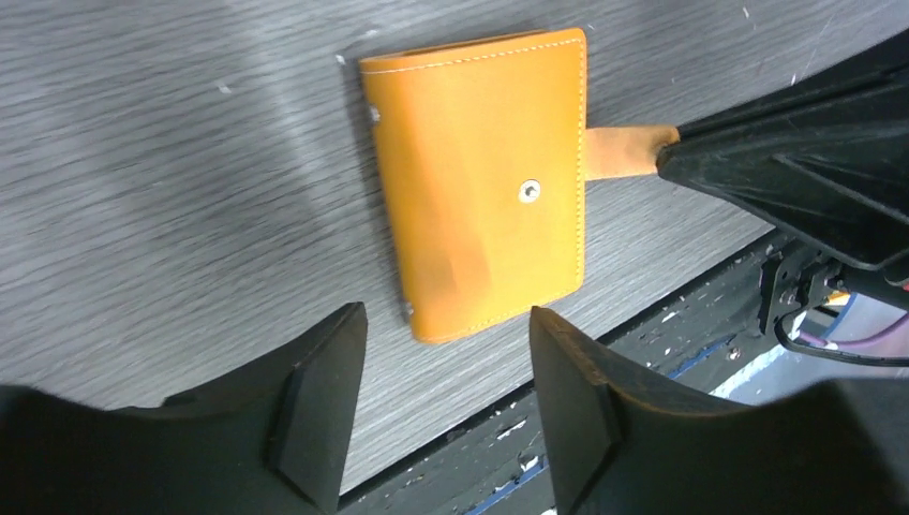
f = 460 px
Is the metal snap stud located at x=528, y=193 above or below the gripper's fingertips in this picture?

above

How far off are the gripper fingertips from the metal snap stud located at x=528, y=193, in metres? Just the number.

0.055

